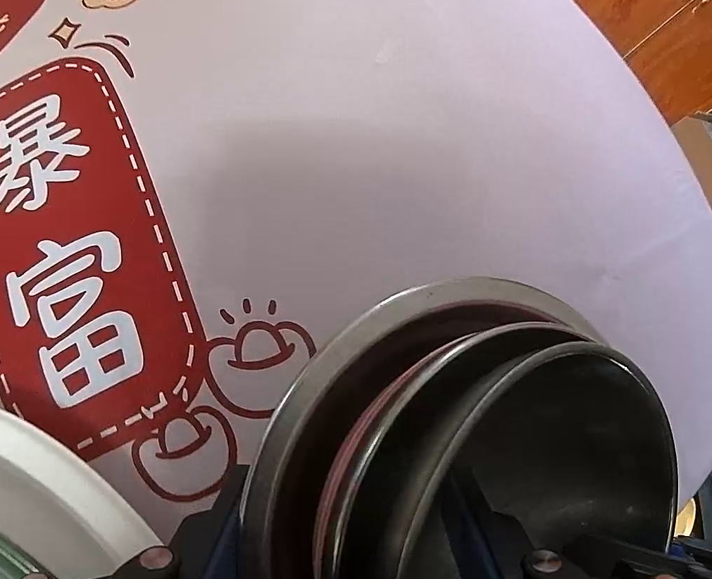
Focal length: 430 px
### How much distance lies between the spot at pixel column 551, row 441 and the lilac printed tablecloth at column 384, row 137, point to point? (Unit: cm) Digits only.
15.6

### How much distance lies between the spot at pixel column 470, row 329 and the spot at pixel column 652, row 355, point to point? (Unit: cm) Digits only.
18.1

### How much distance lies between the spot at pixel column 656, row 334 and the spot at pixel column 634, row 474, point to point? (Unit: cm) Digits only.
15.2

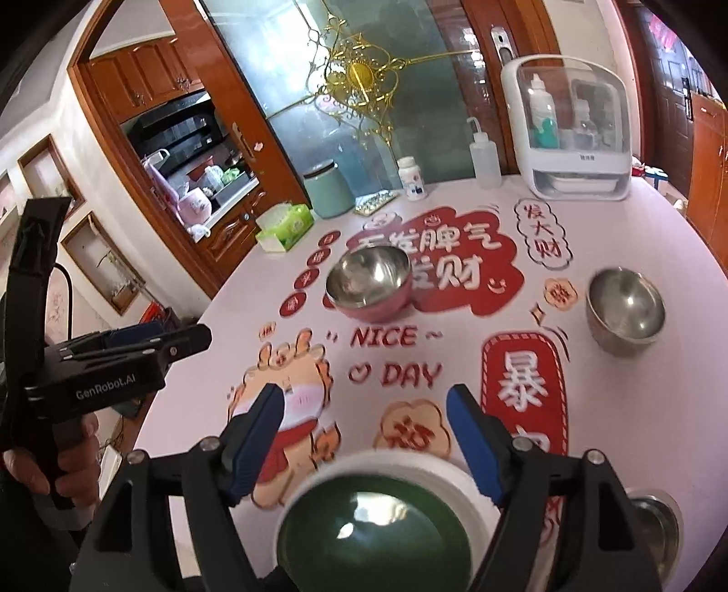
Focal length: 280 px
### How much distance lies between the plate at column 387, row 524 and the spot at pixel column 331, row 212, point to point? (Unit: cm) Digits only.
67.6

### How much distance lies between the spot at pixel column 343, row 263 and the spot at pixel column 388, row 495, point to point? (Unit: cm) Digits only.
31.0

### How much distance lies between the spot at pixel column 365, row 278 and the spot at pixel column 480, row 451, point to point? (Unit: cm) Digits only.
33.4

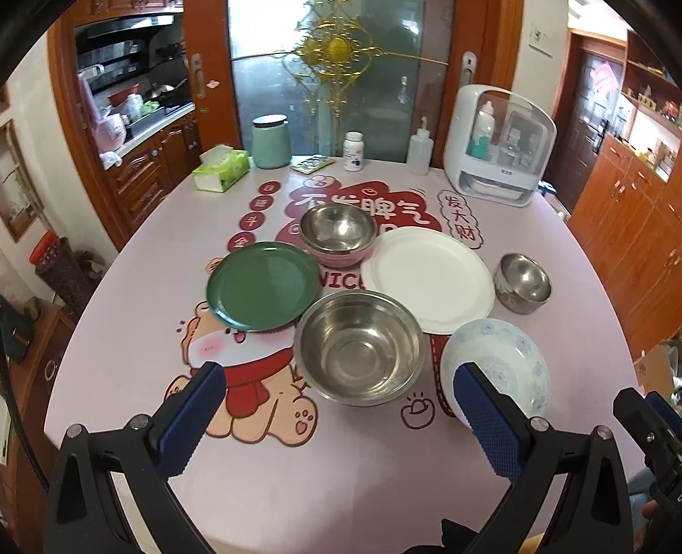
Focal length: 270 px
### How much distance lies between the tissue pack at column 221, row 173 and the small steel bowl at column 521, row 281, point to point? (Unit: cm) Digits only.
67.9

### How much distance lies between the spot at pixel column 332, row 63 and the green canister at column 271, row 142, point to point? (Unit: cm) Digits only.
28.2

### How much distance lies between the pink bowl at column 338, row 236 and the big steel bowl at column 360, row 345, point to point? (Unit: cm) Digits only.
18.6

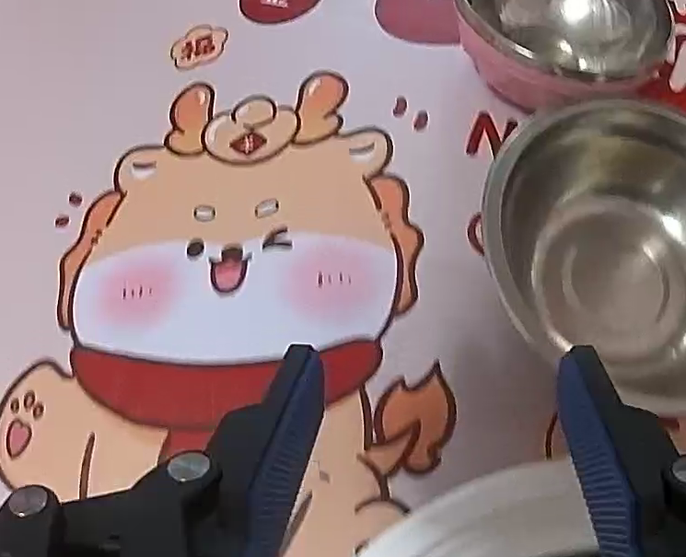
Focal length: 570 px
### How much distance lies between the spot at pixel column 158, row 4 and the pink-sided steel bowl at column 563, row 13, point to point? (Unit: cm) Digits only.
26.8

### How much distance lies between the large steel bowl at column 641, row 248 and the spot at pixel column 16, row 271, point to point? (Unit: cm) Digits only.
32.8

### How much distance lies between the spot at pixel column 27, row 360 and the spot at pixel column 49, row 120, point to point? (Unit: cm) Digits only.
15.1

